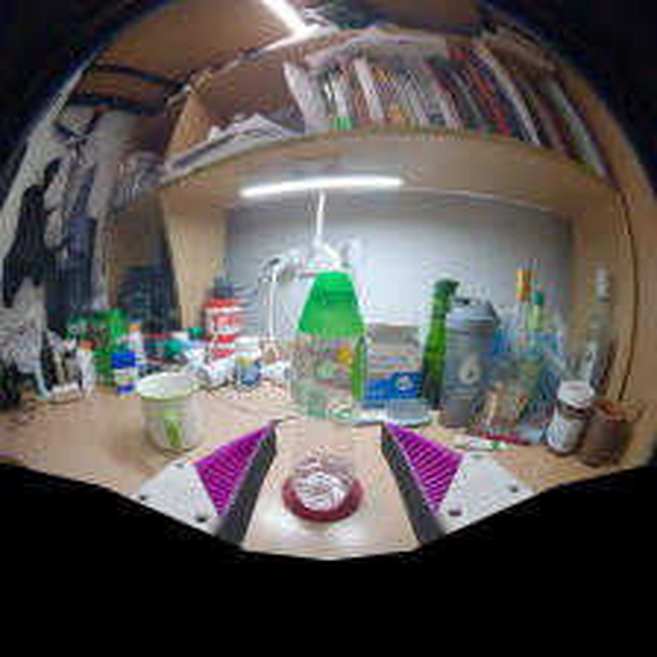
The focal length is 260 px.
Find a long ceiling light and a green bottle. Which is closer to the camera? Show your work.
Long ceiling light: at (332, 180), depth ≈ 38.7 cm
Green bottle: at (329, 356), depth ≈ 18.0 cm
Depths: 18.0 < 38.7
Answer: green bottle
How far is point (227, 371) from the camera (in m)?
0.529
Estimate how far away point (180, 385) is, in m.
0.343
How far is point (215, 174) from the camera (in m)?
0.399
